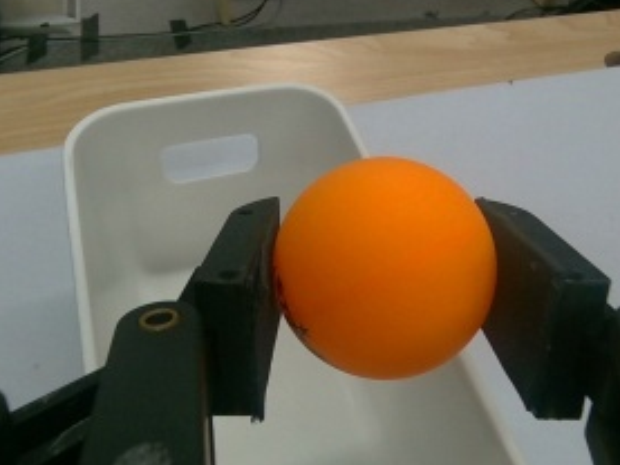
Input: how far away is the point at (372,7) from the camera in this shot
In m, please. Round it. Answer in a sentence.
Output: Relative to the camera, the point at (372,7) sits at a depth of 1.70 meters.
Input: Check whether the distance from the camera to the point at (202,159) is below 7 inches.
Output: no
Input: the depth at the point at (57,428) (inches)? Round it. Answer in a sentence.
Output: The distance from the camera to the point at (57,428) is 3 inches.
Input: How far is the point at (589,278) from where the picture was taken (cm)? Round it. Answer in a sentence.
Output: In this image, the depth of the point at (589,278) is roughly 7 centimeters.
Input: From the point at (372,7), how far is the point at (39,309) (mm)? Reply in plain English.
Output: Straight-line distance, the point at (372,7) to the point at (39,309): 1717 millimeters.
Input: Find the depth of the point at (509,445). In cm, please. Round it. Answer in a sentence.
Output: The z-distance from the camera to the point at (509,445) is 12 centimeters.
